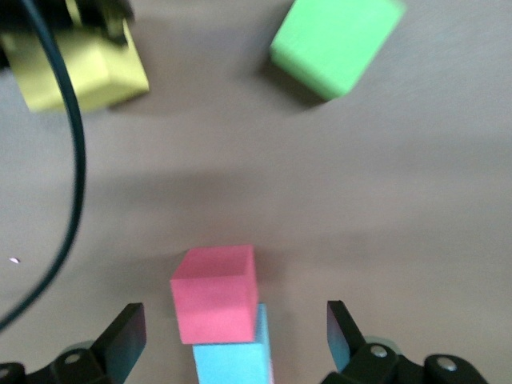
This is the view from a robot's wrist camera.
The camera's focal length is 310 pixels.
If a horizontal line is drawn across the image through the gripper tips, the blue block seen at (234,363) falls below it.
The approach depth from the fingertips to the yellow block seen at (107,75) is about 1.6 inches.
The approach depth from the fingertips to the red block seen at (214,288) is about 2.2 inches.
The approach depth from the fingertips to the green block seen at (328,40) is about 1.8 inches.
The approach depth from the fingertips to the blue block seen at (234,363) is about 2.6 inches.
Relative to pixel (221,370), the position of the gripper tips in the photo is higher.
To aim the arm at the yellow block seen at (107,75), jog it 3.2 inches left and 5.0 inches up.
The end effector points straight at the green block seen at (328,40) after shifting 2.2 inches right and 5.9 inches up.
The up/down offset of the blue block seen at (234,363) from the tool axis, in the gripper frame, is 3.2 inches down.
